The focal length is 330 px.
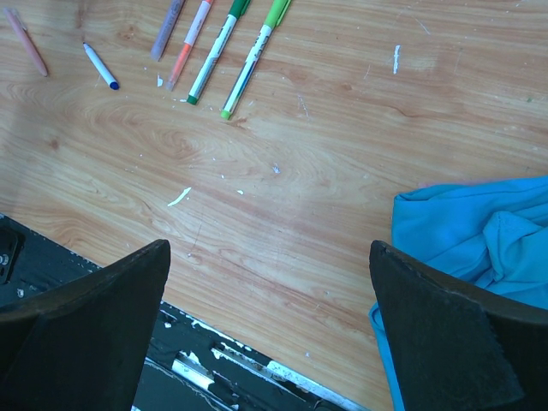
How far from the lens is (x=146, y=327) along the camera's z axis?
124mm

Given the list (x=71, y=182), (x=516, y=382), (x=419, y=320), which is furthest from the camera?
(x=71, y=182)

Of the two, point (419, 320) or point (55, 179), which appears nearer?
point (419, 320)

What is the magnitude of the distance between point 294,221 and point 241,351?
0.137 meters

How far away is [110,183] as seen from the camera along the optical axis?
0.391 meters

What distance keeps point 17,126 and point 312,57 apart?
41.6 centimetres

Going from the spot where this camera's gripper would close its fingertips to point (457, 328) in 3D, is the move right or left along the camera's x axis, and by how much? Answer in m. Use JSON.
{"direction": "right", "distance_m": 0.051}

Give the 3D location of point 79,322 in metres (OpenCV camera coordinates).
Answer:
(-0.048, 0.029, 0.082)

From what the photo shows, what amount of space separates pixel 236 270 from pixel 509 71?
0.948 ft

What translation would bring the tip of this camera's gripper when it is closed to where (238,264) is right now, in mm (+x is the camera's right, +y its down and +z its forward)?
(-26, 40, 180)

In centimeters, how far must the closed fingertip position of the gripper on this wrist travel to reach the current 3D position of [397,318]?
6.4

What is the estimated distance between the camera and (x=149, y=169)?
37.3cm

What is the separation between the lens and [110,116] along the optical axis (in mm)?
399

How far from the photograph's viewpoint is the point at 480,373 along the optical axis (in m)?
0.070

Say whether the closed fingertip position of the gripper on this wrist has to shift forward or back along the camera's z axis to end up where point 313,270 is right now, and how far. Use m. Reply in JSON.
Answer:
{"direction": "forward", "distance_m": 0.154}

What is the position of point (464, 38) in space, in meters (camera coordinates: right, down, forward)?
(0.161, -0.137, 0.274)

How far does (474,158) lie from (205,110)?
25.7cm

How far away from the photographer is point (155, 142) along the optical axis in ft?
1.225

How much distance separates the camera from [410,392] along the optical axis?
10.7 cm

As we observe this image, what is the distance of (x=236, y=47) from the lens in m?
0.347

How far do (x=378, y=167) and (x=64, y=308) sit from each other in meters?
0.262

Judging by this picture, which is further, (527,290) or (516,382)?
(527,290)

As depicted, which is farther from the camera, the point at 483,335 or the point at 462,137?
the point at 462,137

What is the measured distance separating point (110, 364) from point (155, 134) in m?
0.314

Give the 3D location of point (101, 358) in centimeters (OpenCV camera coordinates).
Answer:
(-4.8, 4.3, 9.2)

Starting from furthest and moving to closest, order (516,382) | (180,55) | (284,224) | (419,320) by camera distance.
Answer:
1. (180,55)
2. (284,224)
3. (419,320)
4. (516,382)

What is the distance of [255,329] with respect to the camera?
0.318 m
